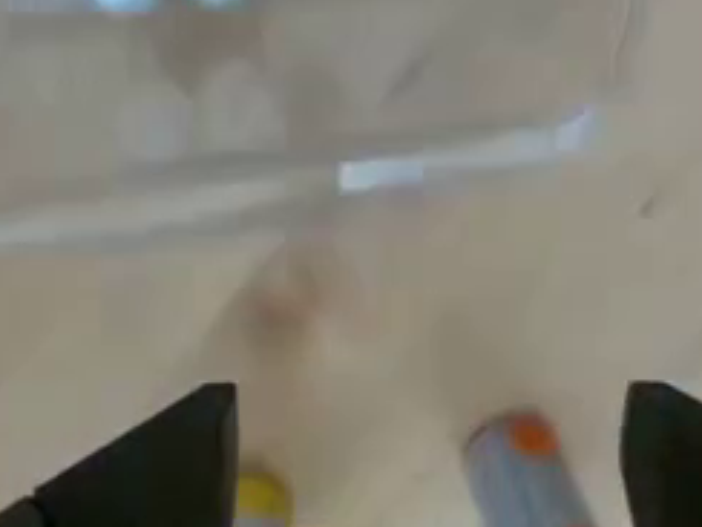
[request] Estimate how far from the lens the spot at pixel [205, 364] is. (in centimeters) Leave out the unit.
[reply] 30.5
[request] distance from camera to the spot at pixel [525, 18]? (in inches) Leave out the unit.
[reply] 10.4
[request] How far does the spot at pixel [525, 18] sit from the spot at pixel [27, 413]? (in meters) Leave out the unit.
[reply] 0.200
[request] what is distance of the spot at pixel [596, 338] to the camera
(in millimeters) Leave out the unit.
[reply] 318
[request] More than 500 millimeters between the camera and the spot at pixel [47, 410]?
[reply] No
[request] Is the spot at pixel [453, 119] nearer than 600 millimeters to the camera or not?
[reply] Yes
